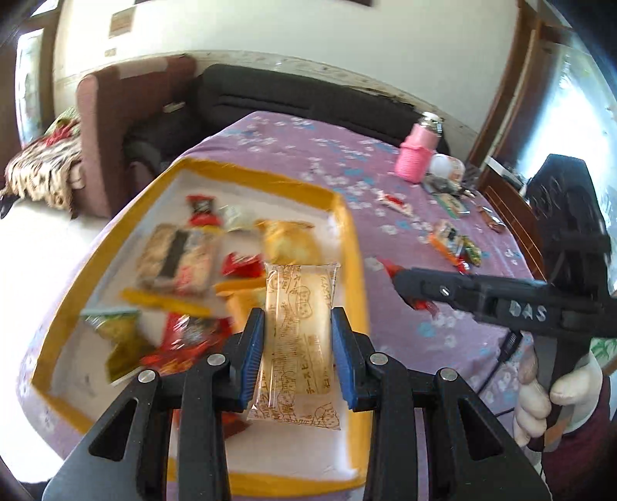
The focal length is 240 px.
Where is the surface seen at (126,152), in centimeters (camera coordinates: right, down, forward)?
(-92.9, -54.5, 96.9)

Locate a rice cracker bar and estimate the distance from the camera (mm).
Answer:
[176,256], 190 mm

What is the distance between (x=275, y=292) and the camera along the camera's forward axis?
12.4 centimetres

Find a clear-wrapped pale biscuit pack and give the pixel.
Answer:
(299,328)

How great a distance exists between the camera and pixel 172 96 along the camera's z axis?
45.30 inches

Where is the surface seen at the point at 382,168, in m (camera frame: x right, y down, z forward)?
(0.212, -0.206, 0.534)

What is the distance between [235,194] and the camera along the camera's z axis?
302 mm

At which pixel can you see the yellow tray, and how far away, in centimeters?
(351, 246), 24.1 centimeters

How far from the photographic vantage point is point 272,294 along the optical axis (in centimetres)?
12.3

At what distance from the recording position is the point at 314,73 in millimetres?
1307

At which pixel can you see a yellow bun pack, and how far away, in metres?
(287, 242), 0.225 metres

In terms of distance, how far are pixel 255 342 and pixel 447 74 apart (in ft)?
6.73

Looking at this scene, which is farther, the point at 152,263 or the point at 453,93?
the point at 453,93

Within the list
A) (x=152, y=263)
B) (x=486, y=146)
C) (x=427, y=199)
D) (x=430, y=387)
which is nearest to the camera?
(x=430, y=387)

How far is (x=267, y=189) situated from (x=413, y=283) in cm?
22.1

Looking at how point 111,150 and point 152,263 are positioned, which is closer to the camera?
point 152,263

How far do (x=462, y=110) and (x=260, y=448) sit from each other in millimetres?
2177

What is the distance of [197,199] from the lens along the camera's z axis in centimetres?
26.2

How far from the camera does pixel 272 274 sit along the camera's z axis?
0.13 meters

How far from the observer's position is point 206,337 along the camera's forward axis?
0.15 metres

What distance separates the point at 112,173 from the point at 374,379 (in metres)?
1.44
